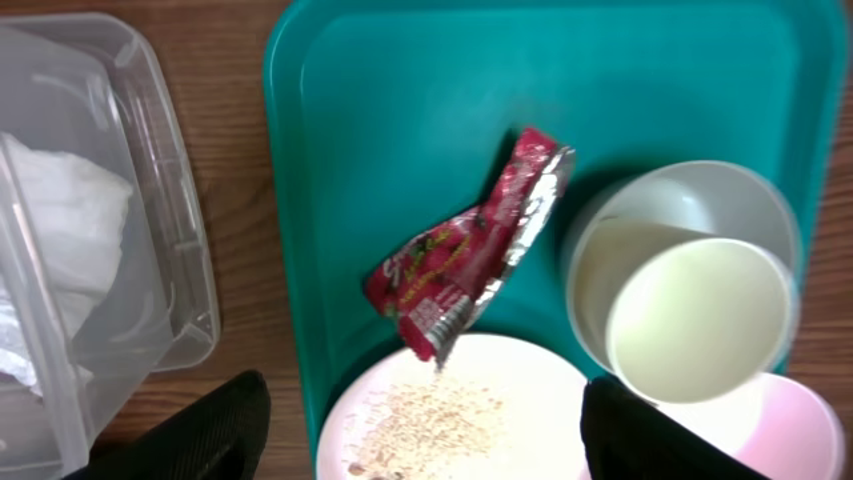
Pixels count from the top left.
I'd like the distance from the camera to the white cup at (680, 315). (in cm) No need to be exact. about 18 cm
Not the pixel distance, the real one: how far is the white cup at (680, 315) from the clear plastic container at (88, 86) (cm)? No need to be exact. about 30 cm
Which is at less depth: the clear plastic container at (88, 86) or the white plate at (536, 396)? the clear plastic container
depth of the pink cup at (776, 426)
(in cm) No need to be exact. about 29 cm
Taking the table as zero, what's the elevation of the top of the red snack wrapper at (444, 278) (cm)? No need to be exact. about 4 cm
